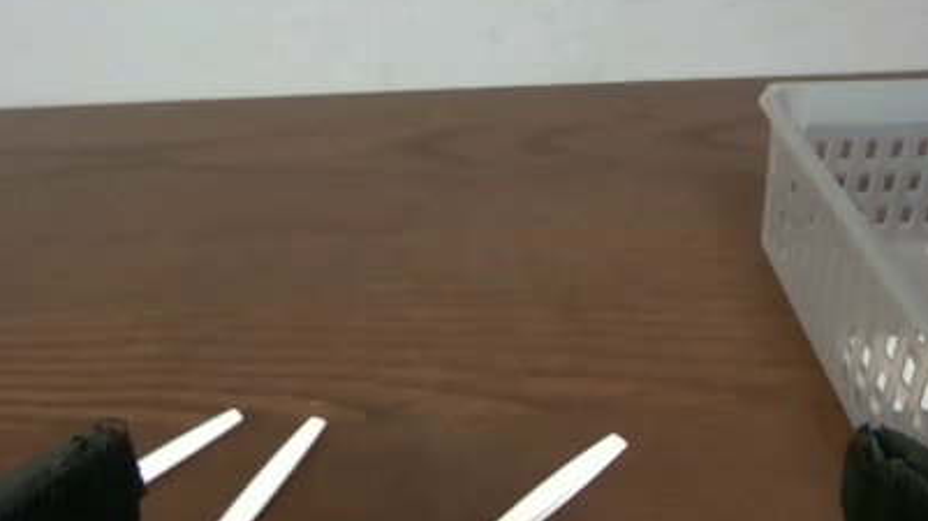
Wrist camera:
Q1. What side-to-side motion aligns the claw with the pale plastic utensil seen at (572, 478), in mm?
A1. 35 mm right.

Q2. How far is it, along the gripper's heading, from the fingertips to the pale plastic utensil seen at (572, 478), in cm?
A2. Approximately 14.4 cm.

